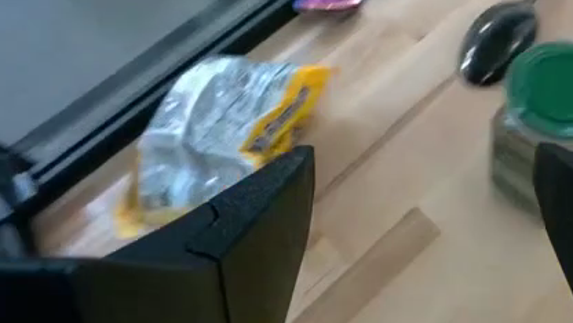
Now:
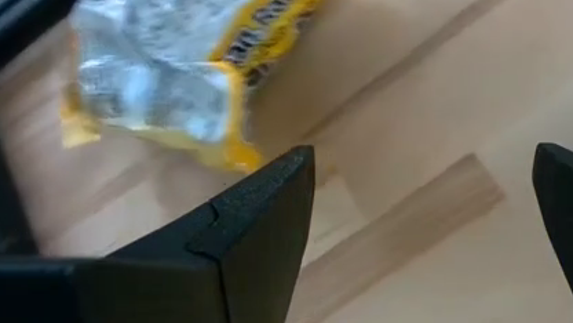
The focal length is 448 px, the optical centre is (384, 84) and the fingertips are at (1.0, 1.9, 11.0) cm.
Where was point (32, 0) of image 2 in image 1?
[92, 144]
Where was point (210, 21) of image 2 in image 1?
[236, 133]
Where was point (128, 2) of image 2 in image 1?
[187, 122]
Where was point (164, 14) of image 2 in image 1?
[210, 128]
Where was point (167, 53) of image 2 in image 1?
[211, 150]
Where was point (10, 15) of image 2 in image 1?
[72, 157]
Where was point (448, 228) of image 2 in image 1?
[406, 260]
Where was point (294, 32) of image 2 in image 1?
[290, 139]
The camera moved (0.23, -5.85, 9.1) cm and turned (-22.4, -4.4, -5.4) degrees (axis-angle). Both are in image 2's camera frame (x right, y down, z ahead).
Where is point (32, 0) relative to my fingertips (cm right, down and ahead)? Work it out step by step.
In image 1: (92, 144)
Lens distortion: small
With the camera's turn undone = (92, 144) rotated by (22.4, 4.4, 5.4) degrees = (134, -59)
Parallax in x = 134 − 32 = 102 px
Pixels from centre = 134 − 384 = -250 px
Depth = (focal length × move right − pixels from centre × move ahead) ÷ parallax = (448 × 0.23 − (-250) × 9.1) ÷ 102 = (103.04 − (-2275)) ÷ 102 = 2378.04 ÷ 102 = 23.3 cm
Right of the camera ≈ -18.6 cm
Down from the camera ≈ -4.4 cm
From the fingertips = (right, down, depth) − fingertips = (-18.6, -4.4, 23.3) − (1.0, 1.9, 11.0) = (-19.6, -6.3, 12.3) cm
Between the fingers? no
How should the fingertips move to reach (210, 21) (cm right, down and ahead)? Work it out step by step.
In image 1: (236, 133)
Lens distortion: small
With the camera's turn undone = (236, 133) rotated by (22.4, 4.4, 5.4) degrees = (273, -58)
Parallax in y = -58 − 21 = -79 px
Pixels from centre = -58 − 84 = -142 px
Depth = (focal length × move down − pixels from centre × move ahead) ÷ parallax = (448 × (-5.85) − (-142) × 9.1) ÷ (-79) = (-2620.8 − (-1292.2)) ÷ (-79) = -1328.6 ÷ (-79) = 16.8 cm
Right of the camera = (x − centre x) × depth ÷ focal length = (210 − 384) × 16.8 ÷ 448 = -6.5 cm
Down from the camera = (y − centre y) × depth ÷ focal length = (21 − 84) × 16.8 ÷ 448 = -2.4 cm
From the fingertips = (right, down, depth) − fingertips = (-6.5, -2.4, 16.8) − (1.0, 1.9, 11.0) = (-7.5, -4.3, 5.8) cm
Between the fingers? no
